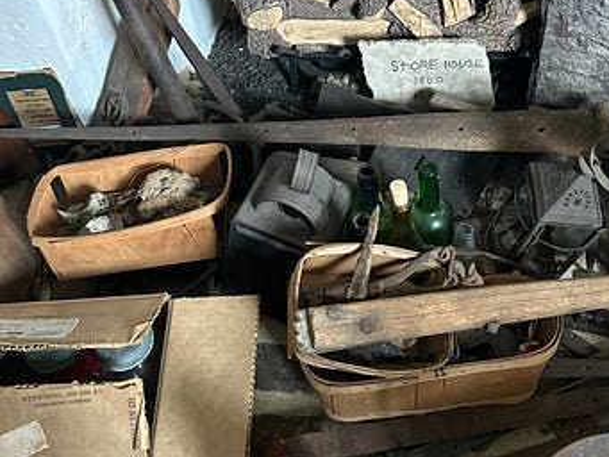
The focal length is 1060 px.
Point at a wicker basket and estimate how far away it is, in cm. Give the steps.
Pixel: (406, 382)
Edges: (288, 315), (531, 393)
Size in pixels = √((531 − 288)² + (393 − 315)²) = 255 px
Real size ≈ 38.5 cm
Depth = focal length × real size ÷ size in pixels = 1060 × 38.5 ÷ 255 = 160.0 cm
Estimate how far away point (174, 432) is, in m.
1.558
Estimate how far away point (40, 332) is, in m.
1.560
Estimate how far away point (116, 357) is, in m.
1.605
